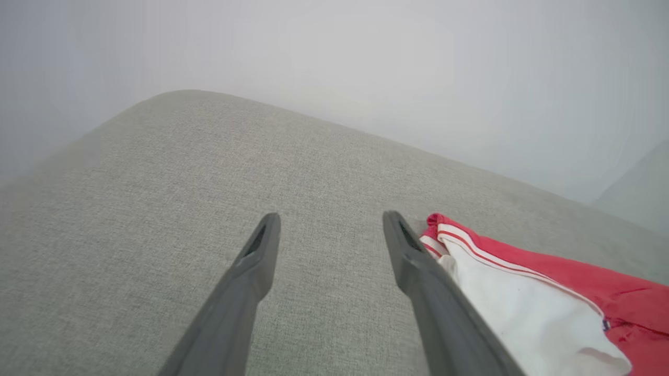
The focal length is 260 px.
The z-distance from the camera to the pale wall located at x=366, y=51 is 20 inches.
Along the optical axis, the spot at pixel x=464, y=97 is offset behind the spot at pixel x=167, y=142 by 10 inches.
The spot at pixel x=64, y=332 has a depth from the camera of 6 inches.
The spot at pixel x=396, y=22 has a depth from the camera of 18 inches.
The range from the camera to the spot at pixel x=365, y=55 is 20 inches.
